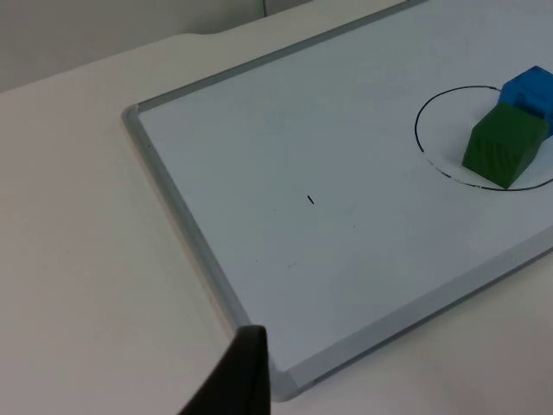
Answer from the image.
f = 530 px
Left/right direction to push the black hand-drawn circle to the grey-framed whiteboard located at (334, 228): left.
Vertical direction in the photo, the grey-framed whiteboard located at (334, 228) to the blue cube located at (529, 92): up.
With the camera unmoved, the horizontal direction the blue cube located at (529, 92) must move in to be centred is left.
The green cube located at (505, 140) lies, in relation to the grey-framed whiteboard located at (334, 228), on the right side of it in the image.
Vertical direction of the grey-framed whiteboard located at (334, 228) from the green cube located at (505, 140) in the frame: down
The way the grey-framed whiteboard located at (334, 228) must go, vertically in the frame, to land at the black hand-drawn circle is up.
